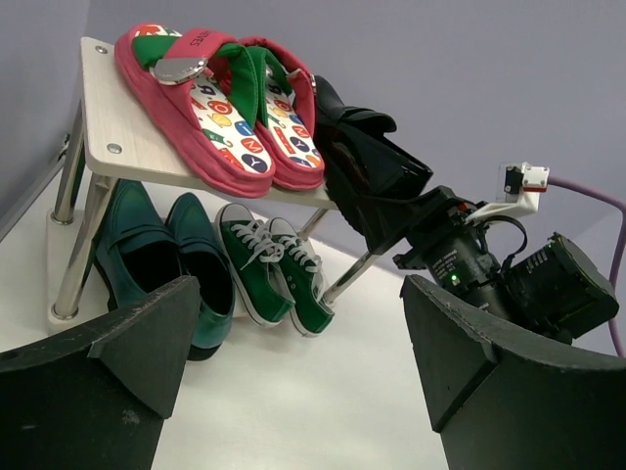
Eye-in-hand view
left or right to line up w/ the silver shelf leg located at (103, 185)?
Relative to the end effector, the silver shelf leg located at (103, 185) falls on the left.
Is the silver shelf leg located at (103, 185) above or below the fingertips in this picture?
The silver shelf leg located at (103, 185) appears above the fingertips in the picture.
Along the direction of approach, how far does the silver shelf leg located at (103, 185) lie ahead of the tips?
Looking down the gripper's axis, the fingertips are behind the silver shelf leg located at (103, 185) by 17.9 cm.
